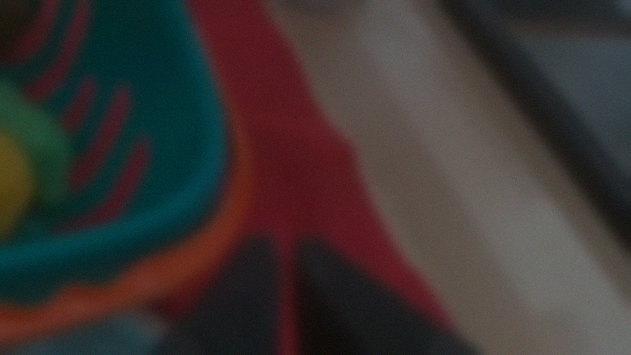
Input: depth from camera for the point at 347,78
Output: 16.9 inches
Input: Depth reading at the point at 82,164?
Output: 11.0 inches
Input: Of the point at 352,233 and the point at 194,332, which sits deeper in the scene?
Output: The point at 352,233
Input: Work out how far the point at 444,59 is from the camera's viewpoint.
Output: 19.4 inches
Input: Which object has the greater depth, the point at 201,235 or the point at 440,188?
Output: The point at 440,188
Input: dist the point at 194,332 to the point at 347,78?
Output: 14.4 inches
